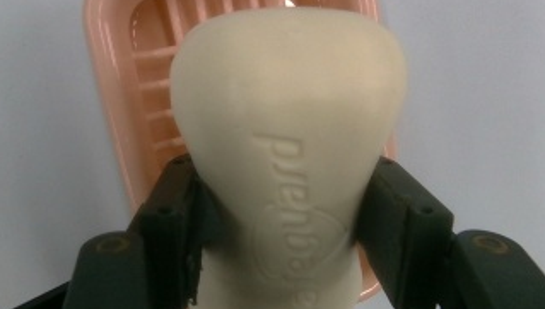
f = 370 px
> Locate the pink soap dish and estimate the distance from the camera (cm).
<115, 89>, 10.5 cm
